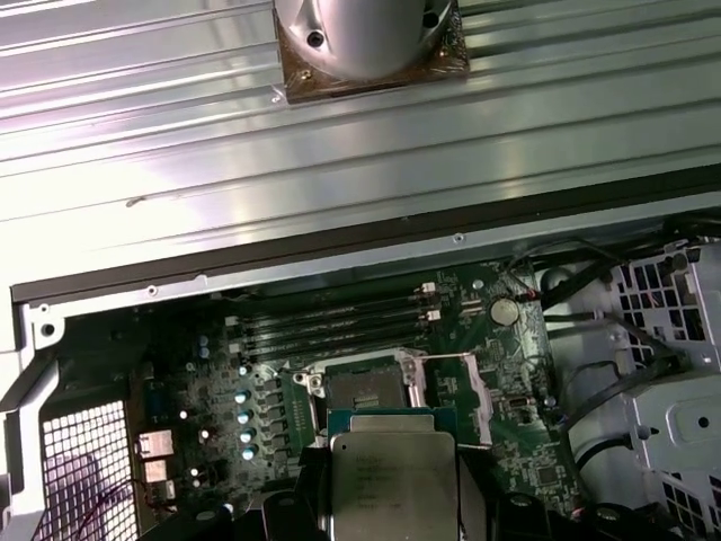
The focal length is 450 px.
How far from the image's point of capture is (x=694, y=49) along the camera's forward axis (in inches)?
14.88

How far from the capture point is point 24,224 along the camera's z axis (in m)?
0.387

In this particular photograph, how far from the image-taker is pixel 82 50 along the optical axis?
15.87 inches

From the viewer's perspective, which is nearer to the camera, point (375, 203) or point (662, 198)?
point (662, 198)

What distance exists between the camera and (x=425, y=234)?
0.196 m

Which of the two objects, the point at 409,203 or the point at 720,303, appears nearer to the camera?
the point at 720,303

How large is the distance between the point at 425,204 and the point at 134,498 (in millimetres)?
304

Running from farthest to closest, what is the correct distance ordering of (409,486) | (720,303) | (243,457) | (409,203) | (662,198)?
1. (409,203)
2. (243,457)
3. (720,303)
4. (662,198)
5. (409,486)

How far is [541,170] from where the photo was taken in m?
0.372

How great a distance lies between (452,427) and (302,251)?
96mm

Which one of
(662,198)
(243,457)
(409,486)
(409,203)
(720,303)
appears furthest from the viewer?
(409,203)

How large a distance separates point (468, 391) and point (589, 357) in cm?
10.3

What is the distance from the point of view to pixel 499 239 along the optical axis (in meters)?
0.196

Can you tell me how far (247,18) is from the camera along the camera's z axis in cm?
40.2

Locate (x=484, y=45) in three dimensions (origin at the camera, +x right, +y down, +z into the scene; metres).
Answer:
(0.109, -0.203, 0.388)

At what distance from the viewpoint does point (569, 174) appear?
370mm

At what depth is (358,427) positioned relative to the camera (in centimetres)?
14.5

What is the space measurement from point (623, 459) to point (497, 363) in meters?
0.123

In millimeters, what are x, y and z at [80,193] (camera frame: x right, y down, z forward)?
(-246, -73, 388)

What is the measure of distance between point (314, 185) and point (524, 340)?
21.1 centimetres

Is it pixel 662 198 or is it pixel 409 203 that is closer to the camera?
pixel 662 198

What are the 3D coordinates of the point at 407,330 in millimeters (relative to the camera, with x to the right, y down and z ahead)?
(35, 41, 337)

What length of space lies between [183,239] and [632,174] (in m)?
0.381
